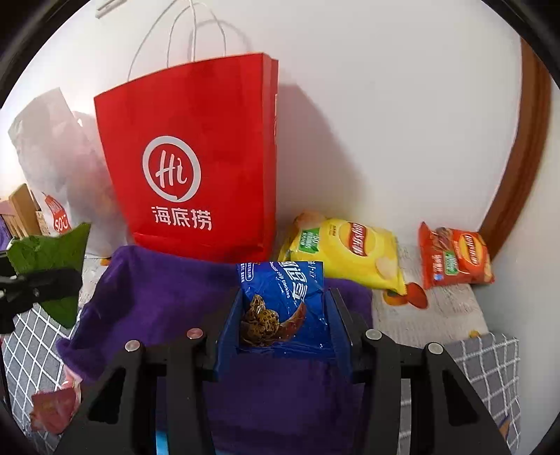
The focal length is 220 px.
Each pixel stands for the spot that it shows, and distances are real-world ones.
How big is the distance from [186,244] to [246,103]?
0.20 meters

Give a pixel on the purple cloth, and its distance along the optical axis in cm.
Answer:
(168, 308), 24.1 cm

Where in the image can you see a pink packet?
[52, 410]

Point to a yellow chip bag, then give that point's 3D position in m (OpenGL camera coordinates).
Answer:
(350, 252), at (0.091, -0.020, -0.290)

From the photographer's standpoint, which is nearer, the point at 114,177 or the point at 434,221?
the point at 114,177

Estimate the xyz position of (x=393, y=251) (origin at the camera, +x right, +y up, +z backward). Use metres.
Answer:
(0.166, -0.020, -0.300)

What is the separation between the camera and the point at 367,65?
0.21 m

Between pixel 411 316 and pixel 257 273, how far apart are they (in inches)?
9.88

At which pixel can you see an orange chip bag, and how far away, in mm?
(455, 255), 289 mm

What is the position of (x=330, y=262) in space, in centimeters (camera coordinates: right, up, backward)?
(6.0, -3.1, -27.8)

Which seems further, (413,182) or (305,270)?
(413,182)

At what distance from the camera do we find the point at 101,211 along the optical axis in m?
0.25

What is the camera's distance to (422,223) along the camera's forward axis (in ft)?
1.14

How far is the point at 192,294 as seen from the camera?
0.850 feet

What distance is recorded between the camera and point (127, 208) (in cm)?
25.3

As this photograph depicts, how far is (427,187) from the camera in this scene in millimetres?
309

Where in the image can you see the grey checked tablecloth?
(490, 367)

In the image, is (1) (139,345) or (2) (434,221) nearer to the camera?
(1) (139,345)

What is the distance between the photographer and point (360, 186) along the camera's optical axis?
32.5 cm

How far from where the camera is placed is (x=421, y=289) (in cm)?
29.1

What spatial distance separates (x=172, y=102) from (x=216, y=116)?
5.3 centimetres

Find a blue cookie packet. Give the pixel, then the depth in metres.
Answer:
(285, 294), 0.111 metres

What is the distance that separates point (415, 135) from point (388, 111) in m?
0.06
